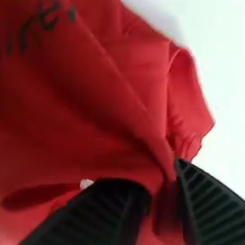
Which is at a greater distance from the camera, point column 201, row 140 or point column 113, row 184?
Point column 201, row 140.

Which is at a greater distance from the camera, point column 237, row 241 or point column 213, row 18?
Point column 213, row 18.

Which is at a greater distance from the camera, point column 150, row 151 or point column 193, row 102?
Point column 193, row 102.

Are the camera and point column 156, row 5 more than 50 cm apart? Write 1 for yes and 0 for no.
0

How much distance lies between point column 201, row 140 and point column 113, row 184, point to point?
9.8 cm.

